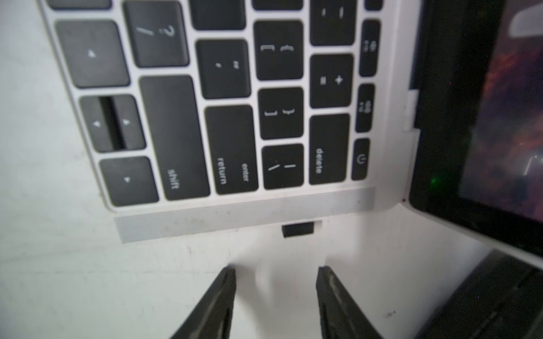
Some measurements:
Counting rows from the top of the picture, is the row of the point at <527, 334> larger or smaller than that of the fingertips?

Larger.

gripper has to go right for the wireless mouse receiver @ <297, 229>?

Yes.

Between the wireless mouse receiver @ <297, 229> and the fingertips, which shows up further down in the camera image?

The fingertips.

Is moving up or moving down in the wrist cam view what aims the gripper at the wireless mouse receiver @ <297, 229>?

Up.

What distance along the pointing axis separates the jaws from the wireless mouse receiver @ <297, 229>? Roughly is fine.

6 mm.

